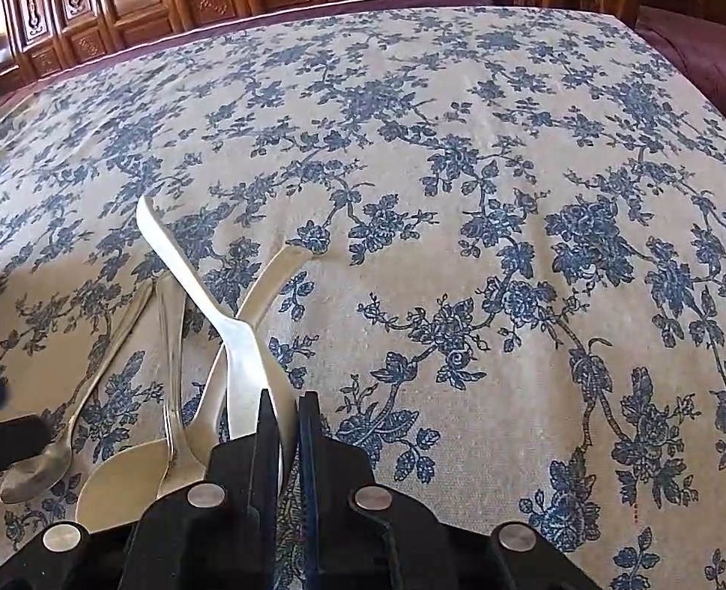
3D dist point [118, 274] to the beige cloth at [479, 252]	0.206 meters.
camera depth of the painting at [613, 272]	Painting not visible.
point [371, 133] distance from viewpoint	0.312 meters.
